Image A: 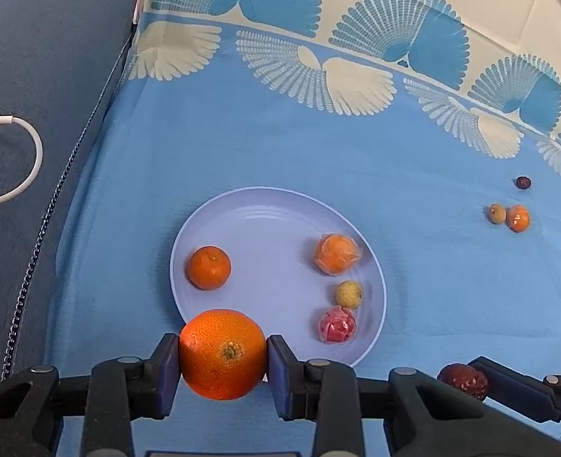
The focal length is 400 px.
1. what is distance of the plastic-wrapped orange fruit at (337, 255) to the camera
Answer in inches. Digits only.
14.5
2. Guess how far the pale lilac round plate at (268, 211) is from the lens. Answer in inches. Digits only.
15.9
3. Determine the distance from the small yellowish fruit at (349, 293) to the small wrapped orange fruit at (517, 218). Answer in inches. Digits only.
13.3
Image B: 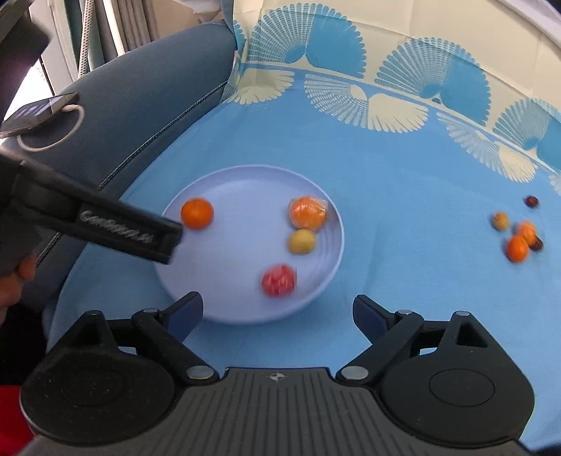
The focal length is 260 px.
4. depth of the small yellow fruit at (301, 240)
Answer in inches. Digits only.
10.2
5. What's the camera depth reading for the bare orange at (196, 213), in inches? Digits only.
10.9
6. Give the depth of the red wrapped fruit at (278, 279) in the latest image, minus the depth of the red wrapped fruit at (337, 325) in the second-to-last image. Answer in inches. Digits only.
-3.9
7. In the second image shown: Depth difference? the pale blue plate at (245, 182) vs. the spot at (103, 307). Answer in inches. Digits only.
3.7
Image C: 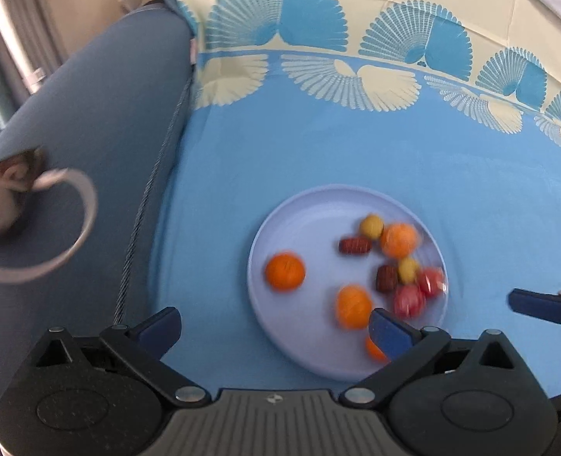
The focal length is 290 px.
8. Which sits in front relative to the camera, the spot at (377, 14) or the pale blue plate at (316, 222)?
pale blue plate at (316, 222)
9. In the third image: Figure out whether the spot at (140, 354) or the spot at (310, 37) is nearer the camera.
spot at (140, 354)
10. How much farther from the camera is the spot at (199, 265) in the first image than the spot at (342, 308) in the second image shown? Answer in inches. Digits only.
3.5
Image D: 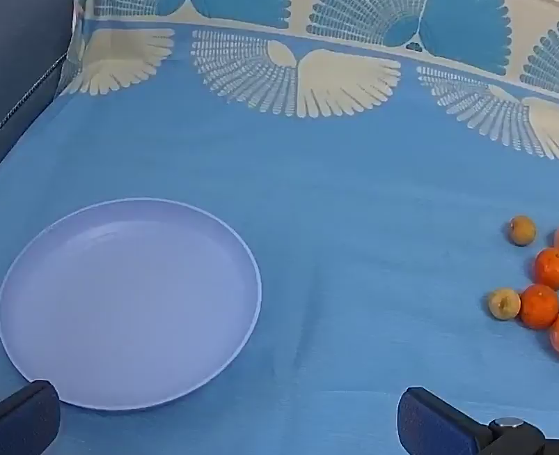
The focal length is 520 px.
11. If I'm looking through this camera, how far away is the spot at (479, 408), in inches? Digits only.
13.4
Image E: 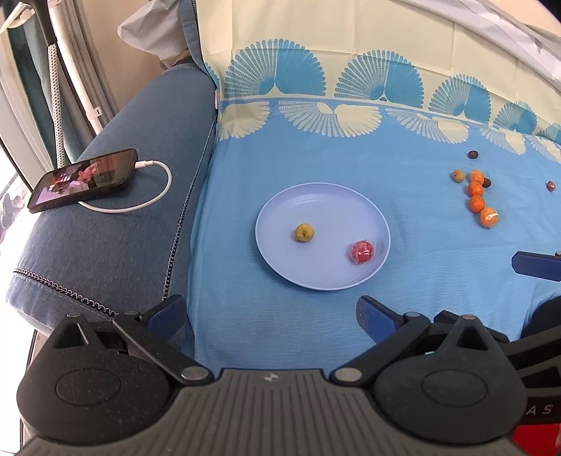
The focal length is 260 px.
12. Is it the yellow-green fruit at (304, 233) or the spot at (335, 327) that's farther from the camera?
yellow-green fruit at (304, 233)
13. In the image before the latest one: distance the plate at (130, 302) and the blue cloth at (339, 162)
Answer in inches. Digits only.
10.2
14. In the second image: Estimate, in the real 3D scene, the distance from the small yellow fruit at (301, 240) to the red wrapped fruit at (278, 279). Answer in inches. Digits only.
1.9
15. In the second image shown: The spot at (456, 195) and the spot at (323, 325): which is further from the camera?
spot at (456, 195)
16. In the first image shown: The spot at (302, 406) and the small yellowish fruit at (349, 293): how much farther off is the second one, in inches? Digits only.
10.2
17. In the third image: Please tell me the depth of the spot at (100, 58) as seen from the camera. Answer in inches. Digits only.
10.5
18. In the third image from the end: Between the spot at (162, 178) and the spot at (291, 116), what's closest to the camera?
spot at (162, 178)
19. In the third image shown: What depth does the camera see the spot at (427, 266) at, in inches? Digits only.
10.7
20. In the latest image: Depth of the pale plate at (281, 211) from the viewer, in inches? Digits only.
16.5
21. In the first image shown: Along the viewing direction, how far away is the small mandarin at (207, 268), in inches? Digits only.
12.9
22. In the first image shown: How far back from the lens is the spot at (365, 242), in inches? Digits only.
15.5
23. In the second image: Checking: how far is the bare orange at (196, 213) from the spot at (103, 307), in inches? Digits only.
6.0
